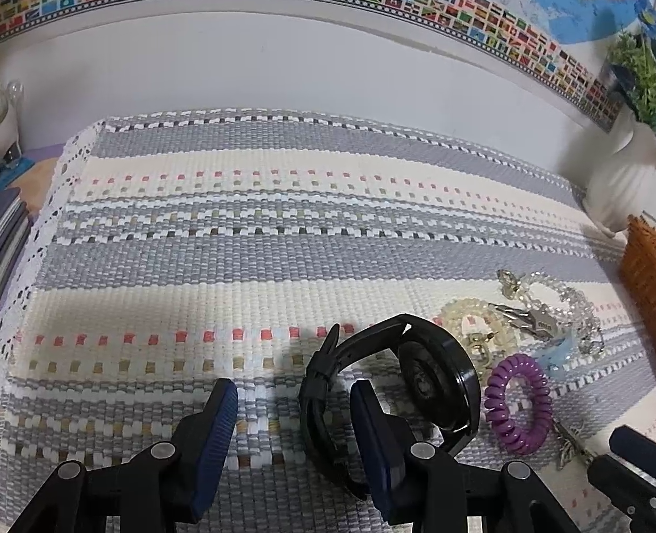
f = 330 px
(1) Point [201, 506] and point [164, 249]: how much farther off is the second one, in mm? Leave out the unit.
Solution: 105
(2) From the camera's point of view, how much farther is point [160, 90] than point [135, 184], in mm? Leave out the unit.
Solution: 42
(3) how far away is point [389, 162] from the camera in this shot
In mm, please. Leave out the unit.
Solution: 262
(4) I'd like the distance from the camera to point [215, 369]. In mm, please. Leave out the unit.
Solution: 127
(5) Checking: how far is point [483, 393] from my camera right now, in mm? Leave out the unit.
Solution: 144
